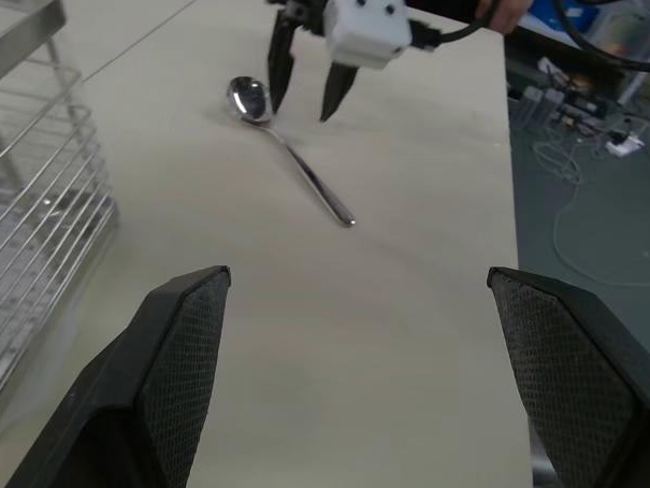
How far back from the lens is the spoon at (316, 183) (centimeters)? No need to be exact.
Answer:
approximately 32 cm
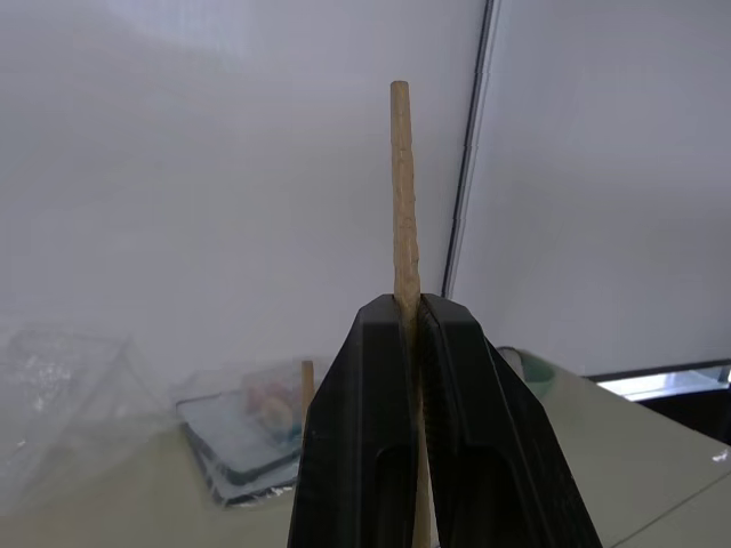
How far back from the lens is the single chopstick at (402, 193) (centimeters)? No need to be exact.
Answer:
approximately 11 cm
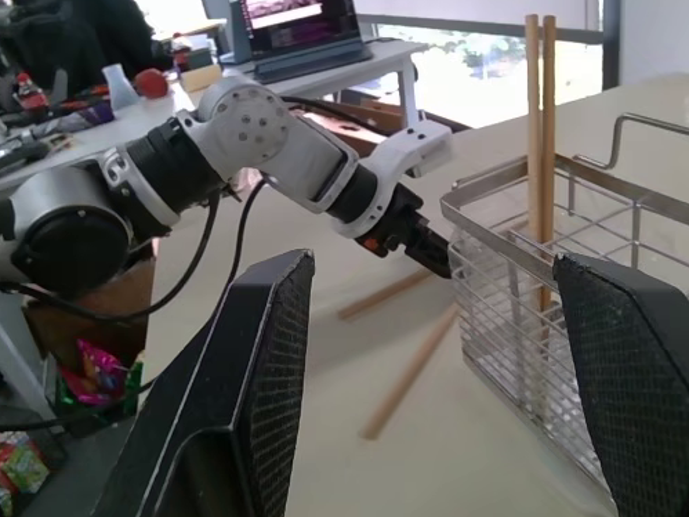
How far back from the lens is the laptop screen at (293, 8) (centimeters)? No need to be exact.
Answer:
approximately 142 cm
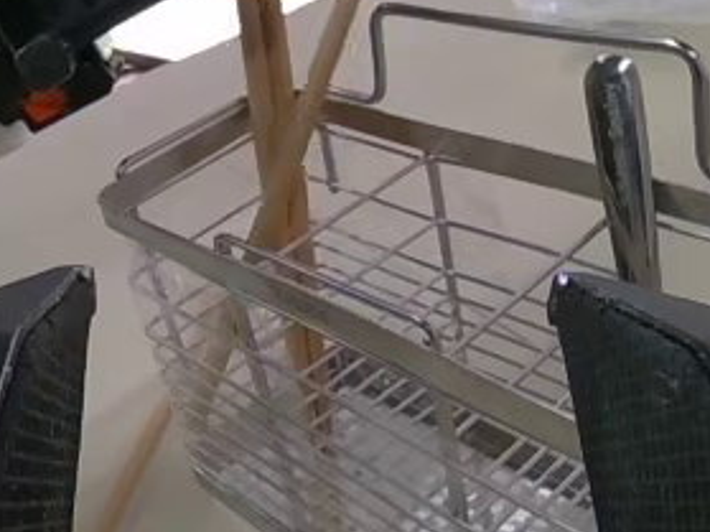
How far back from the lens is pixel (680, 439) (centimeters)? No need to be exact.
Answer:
approximately 8 cm
